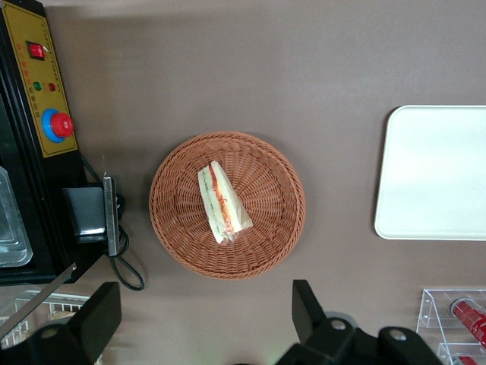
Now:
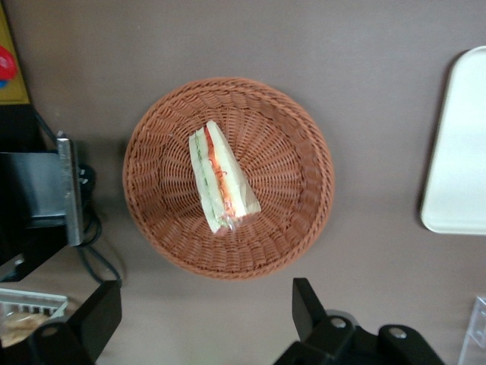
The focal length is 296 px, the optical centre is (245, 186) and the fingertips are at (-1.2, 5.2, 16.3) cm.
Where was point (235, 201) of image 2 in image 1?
[233, 220]
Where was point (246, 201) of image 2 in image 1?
[241, 219]
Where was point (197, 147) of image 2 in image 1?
[204, 180]
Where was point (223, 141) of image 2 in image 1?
[223, 176]
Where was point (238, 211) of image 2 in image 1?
[235, 228]
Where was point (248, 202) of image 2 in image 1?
[243, 220]
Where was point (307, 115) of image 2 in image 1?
[283, 157]
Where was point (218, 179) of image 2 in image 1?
[220, 204]
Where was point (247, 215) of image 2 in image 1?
[242, 230]
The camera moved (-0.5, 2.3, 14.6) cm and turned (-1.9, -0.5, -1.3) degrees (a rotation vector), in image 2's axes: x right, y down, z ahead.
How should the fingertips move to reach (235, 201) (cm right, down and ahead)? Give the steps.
Same point in image 1: (233, 220)
Lens distortion: small
With the camera's turn undone = (233, 220) rotated by (1.9, 0.5, 1.3) degrees = (235, 210)
Disparity in y = 210 - 201 = 9 px, too small to triangulate
Depth ≈ 34.4 cm
Right of the camera = (x - centre x) * depth / focal length = (235 - 245) * 34.4 / 296 = -1.2 cm
Down from the camera = (y - centre y) * depth / focal length = (201 - 186) * 34.4 / 296 = 1.7 cm
From the fingertips = (right, down, depth) - fingertips = (-1.2, 1.7, 34.4) - (-1.2, 5.2, 16.3) = (0.0, -3.5, 18.1) cm
Between the fingers? no
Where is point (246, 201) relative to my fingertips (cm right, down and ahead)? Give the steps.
Same point in image 1: (241, 219)
Lens distortion: small
With the camera's turn undone = (241, 219) rotated by (1.9, 0.5, 1.3) degrees = (243, 209)
Disparity in y = 209 - 201 = 8 px, too small to triangulate
Depth ≈ 35.1 cm
Right of the camera = (x - centre x) * depth / focal length = (246 - 245) * 35.1 / 296 = 0.1 cm
Down from the camera = (y - centre y) * depth / focal length = (201 - 186) * 35.1 / 296 = 1.8 cm
From the fingertips = (right, down, depth) - fingertips = (0.1, 1.8, 35.1) - (-1.2, 5.2, 16.3) = (1.3, -3.4, 18.8) cm
Between the fingers? no
